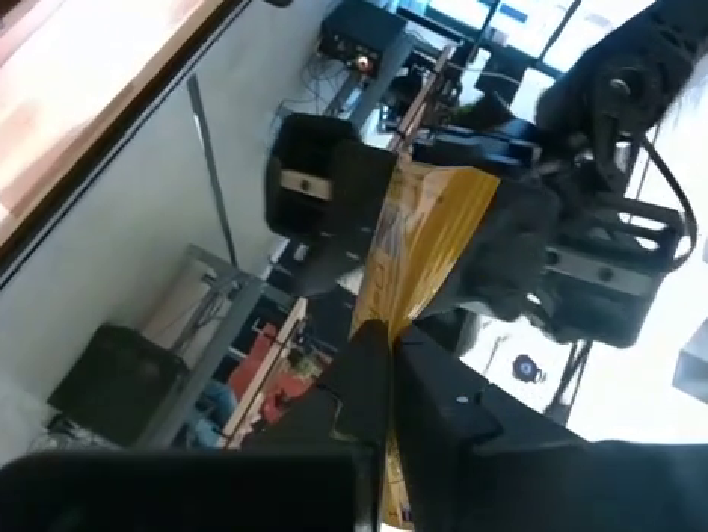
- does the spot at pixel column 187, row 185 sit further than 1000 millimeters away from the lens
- yes
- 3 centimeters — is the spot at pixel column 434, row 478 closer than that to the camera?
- no
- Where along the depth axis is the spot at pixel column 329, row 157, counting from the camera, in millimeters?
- Looks like 248 millimeters.
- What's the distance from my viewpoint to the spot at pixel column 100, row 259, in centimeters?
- Close to 225.6 centimeters.
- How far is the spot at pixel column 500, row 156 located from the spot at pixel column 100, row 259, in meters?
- About 2.372 meters, straight-line.
